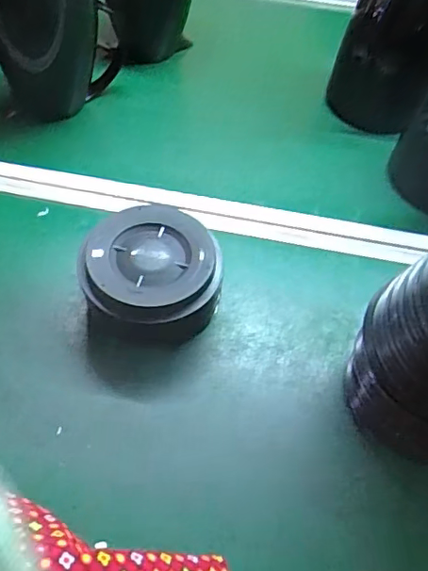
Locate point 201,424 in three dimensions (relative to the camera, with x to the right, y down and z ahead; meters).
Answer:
(-0.011, 0.114, 0.437)

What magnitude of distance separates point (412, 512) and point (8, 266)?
1.350 ft

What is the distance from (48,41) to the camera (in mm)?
584

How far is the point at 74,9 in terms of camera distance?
0.551 metres

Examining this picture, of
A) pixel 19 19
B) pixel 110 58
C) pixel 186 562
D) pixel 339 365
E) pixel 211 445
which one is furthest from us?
pixel 110 58

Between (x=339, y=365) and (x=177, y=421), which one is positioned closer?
(x=177, y=421)

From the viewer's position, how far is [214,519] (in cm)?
39.4

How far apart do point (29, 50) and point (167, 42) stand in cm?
23.4

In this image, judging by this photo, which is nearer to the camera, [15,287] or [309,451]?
[309,451]

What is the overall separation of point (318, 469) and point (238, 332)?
13.4 cm

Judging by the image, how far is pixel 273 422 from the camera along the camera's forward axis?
444 mm

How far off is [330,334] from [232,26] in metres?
0.582

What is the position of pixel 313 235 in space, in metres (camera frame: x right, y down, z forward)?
(0.103, -0.053, 0.575)

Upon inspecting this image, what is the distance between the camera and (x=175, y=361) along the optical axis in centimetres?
46.8

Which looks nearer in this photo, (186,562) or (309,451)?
(186,562)

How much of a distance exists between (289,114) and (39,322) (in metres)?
0.447

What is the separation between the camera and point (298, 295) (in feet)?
1.733

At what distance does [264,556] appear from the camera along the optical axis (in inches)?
15.03

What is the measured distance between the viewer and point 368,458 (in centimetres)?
43.6

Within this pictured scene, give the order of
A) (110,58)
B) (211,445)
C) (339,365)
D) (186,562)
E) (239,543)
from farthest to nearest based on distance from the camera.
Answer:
(110,58), (339,365), (211,445), (239,543), (186,562)

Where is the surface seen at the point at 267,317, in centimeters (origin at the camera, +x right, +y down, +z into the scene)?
(4.9, 3.0, 50.6)

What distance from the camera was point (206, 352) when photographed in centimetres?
47.7

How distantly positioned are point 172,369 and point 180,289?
0.076m
